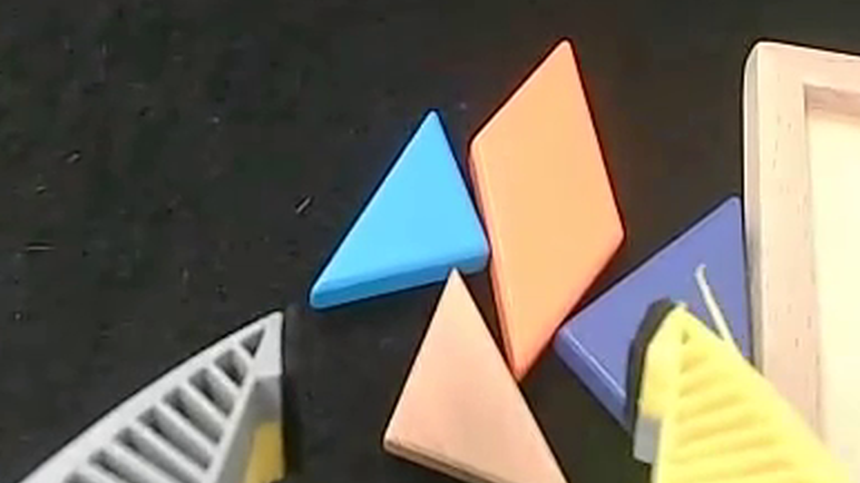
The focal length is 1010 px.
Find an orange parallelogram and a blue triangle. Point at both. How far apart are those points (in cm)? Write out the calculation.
Orange parallelogram: pixel (549, 203), depth ≈ 19.1 cm
Blue triangle: pixel (408, 232), depth ≈ 18.7 cm
Gap in the image plane ≈ 2.7 cm
Depth gap = 19.1 - 18.7 = 0.4 cm
Total distance = sqrt(gap in the image plane^2 + depth gap^2) = sqrt(2.7^2 + 0.4^2) = 2.7 cm
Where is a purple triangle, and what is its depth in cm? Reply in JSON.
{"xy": [676, 265], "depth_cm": 18.6}
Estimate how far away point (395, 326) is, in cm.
18.7
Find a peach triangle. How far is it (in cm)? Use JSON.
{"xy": [473, 412], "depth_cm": 17.2}
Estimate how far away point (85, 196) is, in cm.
19.9
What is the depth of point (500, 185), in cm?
19.3
